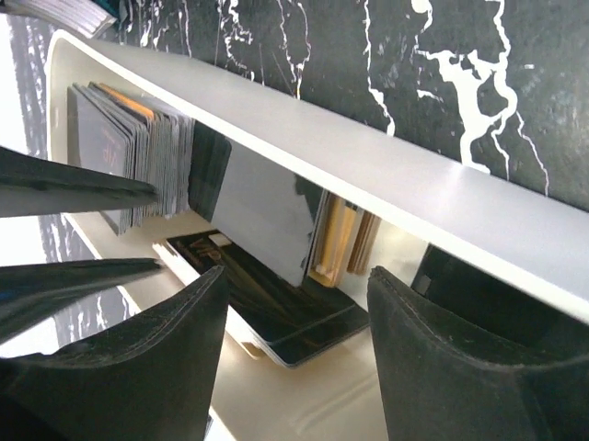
Query: What distance is the surface at (391,162) from the camera at? Roughly is fine.
Result: approximately 123 millimetres
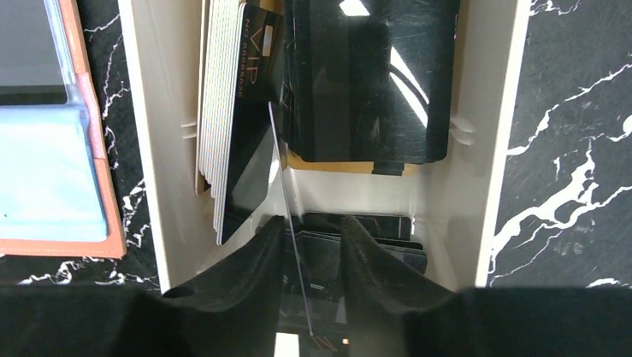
Query: What distance is the surface at (486,182) from the camera at? Roughly is fine.
Result: approximately 106 millimetres
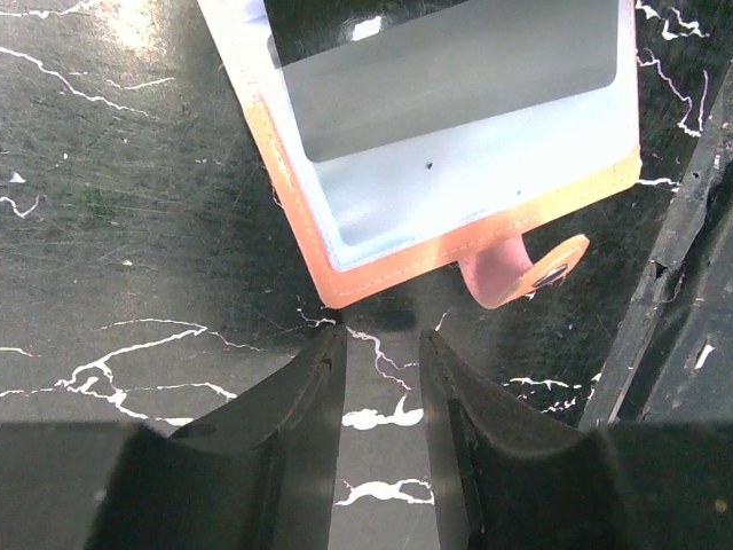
Query: What distance is the surface at (612,84) from the camera at? Roughly is fine.
Result: approximately 133 millimetres
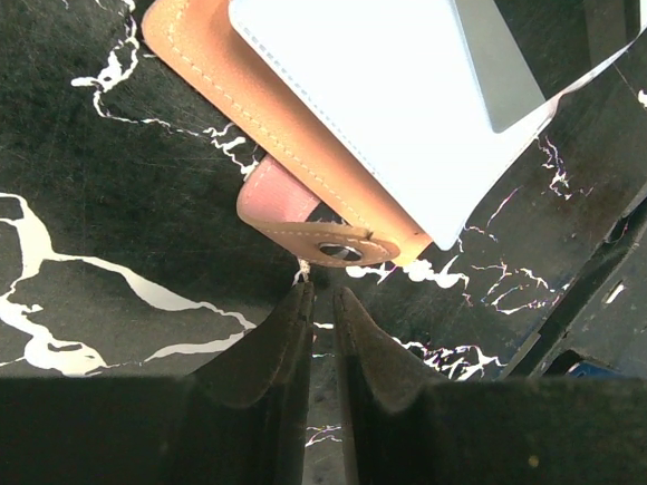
Query: What distance is the surface at (542,256) from the camera at? Roughly is fine.
Result: approximately 198 millimetres
